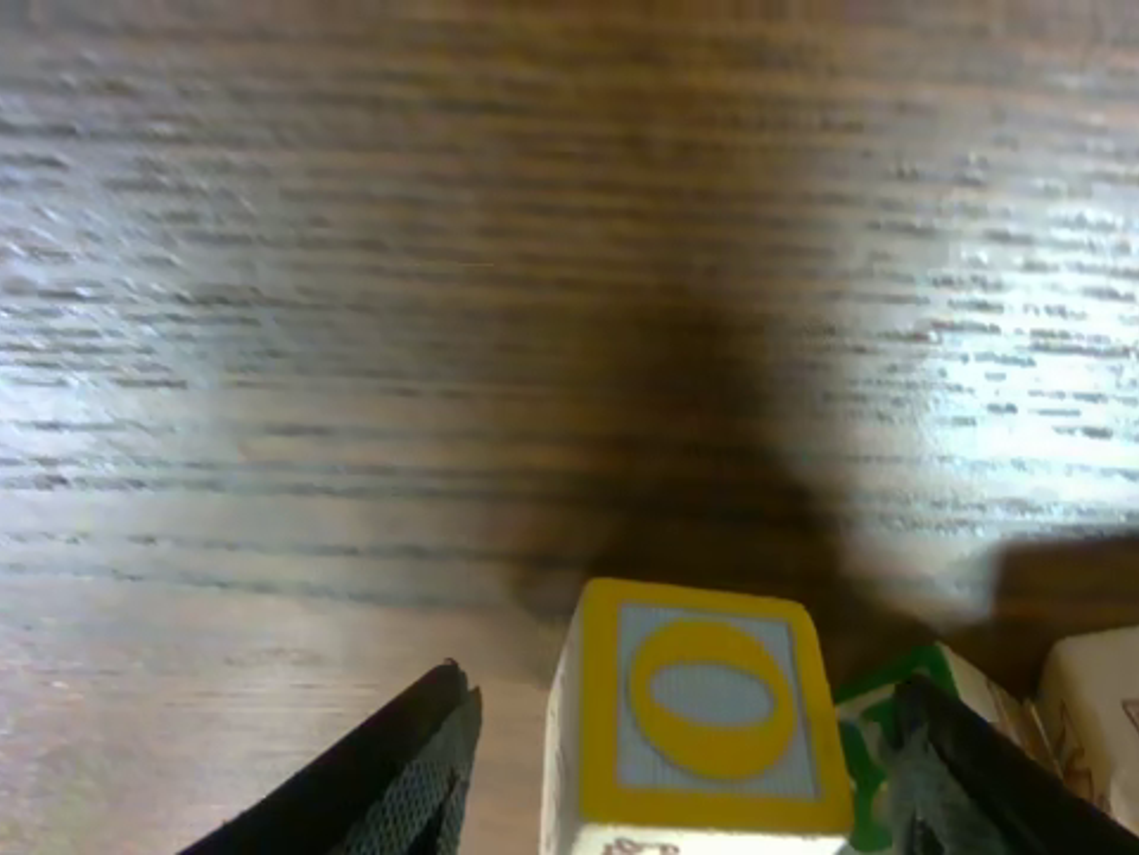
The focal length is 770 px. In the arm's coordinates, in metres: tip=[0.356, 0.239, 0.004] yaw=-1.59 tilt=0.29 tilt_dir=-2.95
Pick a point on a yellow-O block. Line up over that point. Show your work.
Yellow-O block: pixel (696, 689)
Where the gripper would land: (669, 624)
Gap right in the picture ≈ 0.002 m
Gap up in the picture ≈ 0.013 m, after correcting for the viewing angle (in raw pixels, the point is below the landing spot)
Picture right, in the arm's axes = (cos(yaw), sin(yaw)) = (cos(-1.59), sin(-1.59)) = (-0.019, -1.000)
Picture up, in the arm's axes = (-sin(yaw), cos(yaw)) = (1.000, -0.019)
Move = gap right × picture right + gap up × picture up = 0.002 × (-0.019, -1.000) + 0.013 × (1.000, -0.019) = (0.013, -0.002) m
New position = tip + move = (0.356, 0.239) + (0.013, -0.002) = (0.369, 0.237) m
Distance to move = √(0.013² + (-0.002)²) = 0.013 m
Lined up before moving (within 0.02 m)? 0.013 < 0.02, so yes
